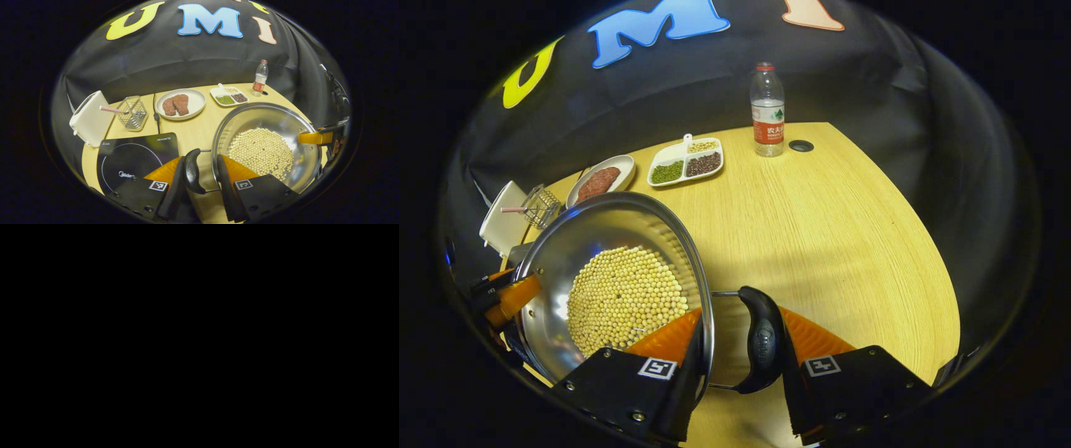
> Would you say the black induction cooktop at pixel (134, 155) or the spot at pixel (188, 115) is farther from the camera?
The spot at pixel (188, 115)
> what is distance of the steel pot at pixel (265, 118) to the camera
9.2 inches
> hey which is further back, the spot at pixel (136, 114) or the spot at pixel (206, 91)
The spot at pixel (206, 91)
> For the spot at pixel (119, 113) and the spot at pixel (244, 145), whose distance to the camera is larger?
The spot at pixel (119, 113)
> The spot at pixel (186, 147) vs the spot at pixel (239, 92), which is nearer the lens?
The spot at pixel (186, 147)
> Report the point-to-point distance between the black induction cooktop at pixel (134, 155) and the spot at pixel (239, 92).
21.7 inches
